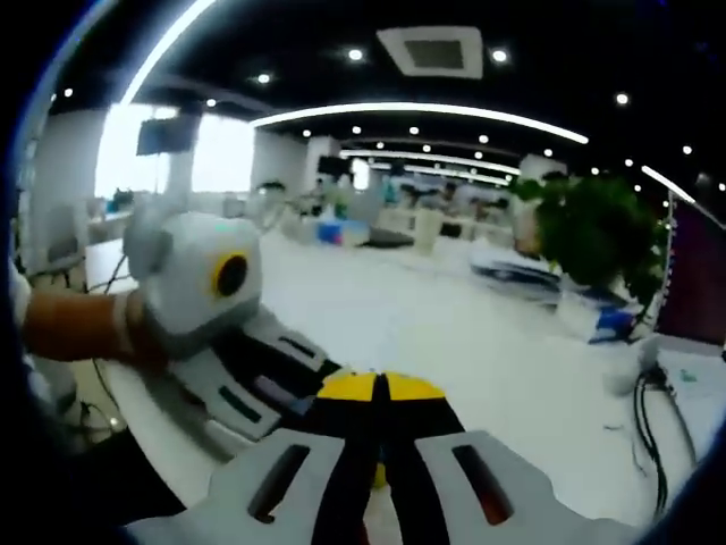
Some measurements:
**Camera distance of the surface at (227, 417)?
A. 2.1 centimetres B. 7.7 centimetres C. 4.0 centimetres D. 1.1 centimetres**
B

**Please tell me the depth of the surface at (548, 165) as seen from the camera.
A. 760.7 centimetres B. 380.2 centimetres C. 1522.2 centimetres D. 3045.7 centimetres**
B

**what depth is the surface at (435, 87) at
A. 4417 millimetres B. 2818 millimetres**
B

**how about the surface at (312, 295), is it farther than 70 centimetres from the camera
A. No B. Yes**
A

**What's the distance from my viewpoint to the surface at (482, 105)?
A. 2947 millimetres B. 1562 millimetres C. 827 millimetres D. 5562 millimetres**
A

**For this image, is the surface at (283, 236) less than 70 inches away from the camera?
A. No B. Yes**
B

